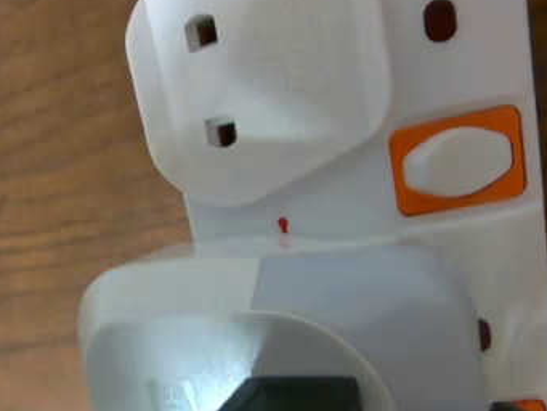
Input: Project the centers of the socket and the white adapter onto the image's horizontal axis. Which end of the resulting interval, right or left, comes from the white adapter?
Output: Left.
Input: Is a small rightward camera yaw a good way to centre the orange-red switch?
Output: Yes.
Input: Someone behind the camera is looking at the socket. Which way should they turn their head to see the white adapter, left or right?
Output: Left.
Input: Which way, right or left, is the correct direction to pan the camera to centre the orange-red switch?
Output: Right.
